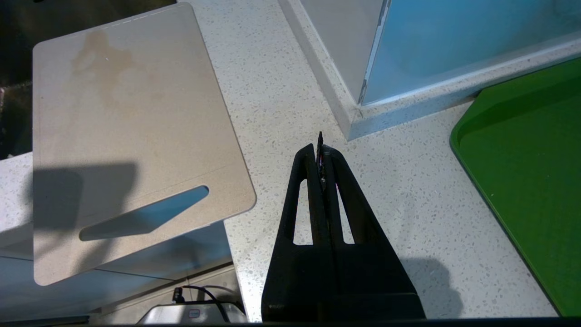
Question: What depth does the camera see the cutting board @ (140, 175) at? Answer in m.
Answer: 0.348 meters.

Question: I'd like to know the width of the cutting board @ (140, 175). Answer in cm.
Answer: 24.6 centimeters.

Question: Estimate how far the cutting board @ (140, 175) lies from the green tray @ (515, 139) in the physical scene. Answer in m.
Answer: 0.463 meters.

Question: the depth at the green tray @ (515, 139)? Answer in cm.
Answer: 35.8 centimeters.

